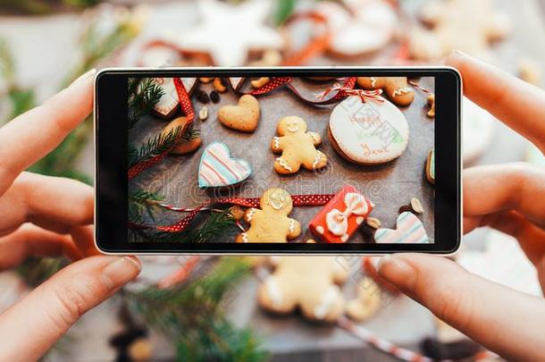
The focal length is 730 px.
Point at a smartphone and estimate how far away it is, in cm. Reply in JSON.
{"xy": [277, 161], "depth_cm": 29.1}
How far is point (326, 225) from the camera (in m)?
0.291
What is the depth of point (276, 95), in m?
0.292
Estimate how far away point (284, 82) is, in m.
0.292
